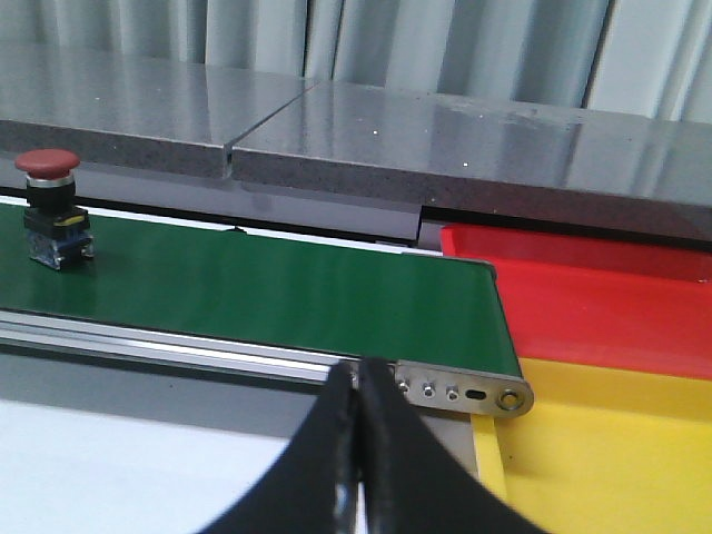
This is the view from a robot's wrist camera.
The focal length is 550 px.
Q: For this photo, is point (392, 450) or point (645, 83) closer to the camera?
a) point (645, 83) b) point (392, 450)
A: b) point (392, 450)
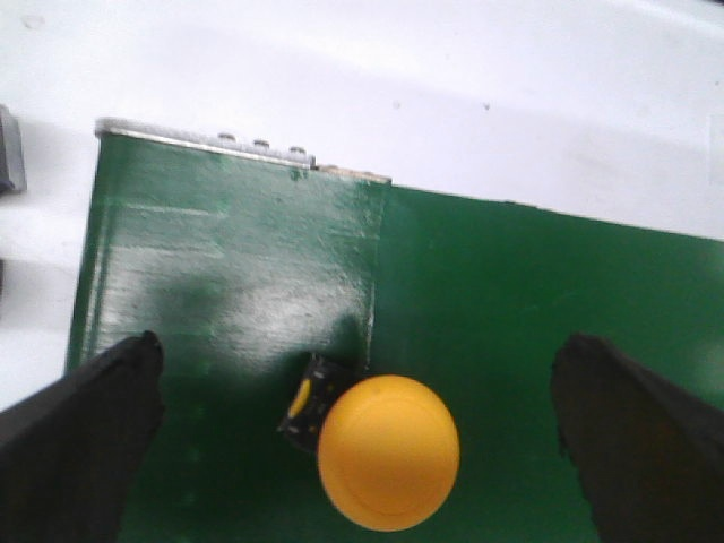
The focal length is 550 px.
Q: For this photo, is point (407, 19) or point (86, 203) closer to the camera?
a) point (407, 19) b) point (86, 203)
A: b) point (86, 203)
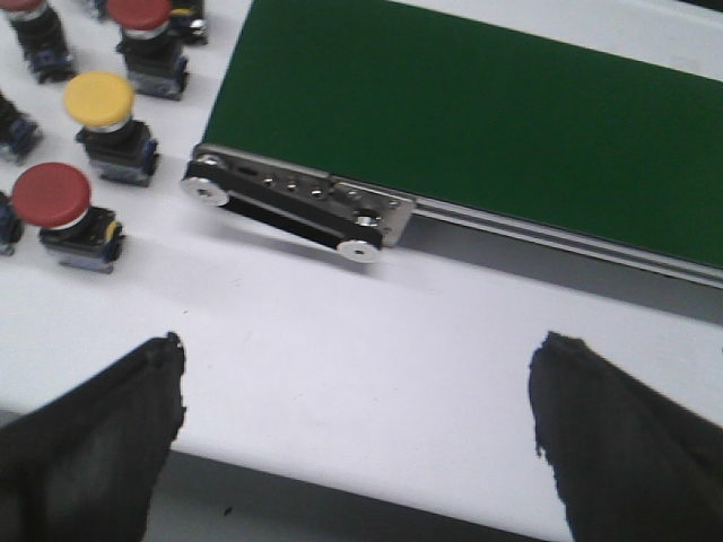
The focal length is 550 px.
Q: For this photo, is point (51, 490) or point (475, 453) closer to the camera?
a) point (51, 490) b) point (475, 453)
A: a) point (51, 490)
